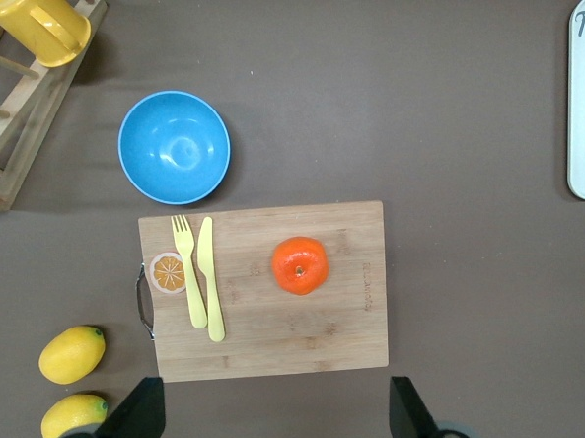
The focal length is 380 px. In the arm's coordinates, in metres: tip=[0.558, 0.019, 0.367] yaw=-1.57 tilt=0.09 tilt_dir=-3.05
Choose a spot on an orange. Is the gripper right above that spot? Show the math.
Orange: at (300, 263)
Spot straight below the gripper: (291, 247)
Error right in the image ~ 0.011 m
Error up in the image ~ -0.019 m
Image right, in the arm's axes = (cos(yaw), sin(yaw)) = (cos(-1.57), sin(-1.57)) = (0.001, -1.000)
Image up, in the arm's axes = (-sin(yaw), cos(yaw)) = (1.000, 0.001)
Move = error right * image right + error up * image up = 0.011 * (0.001, -1.000) + (-0.019) * (1.000, 0.001) = (-0.019, -0.011) m
Target = tip + move = (0.558, 0.019) + (-0.019, -0.011) = (0.539, 0.008) m
Length of the move = sqrt((-0.019)**2 + (-0.011)**2) = 0.022 m
Lined up (within 0.02 m)? 0.022 >= 0.02, so no
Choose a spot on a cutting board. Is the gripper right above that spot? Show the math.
Cutting board: at (282, 332)
Spot straight below the gripper: (291, 247)
Error right in the image ~ -0.016 m
Error up in the image ~ -0.131 m
Image right, in the arm's axes = (cos(yaw), sin(yaw)) = (cos(-1.57), sin(-1.57)) = (0.001, -1.000)
Image up, in the arm's axes = (-sin(yaw), cos(yaw)) = (1.000, 0.001)
Move = error right * image right + error up * image up = -0.016 * (0.001, -1.000) + (-0.131) * (1.000, 0.001) = (-0.131, 0.016) m
Target = tip + move = (0.558, 0.019) + (-0.131, 0.016) = (0.427, 0.035) m
Length of the move = sqrt((-0.131)**2 + 0.016**2) = 0.132 m
Lined up (within 0.02 m)? 0.132 >= 0.02, so no
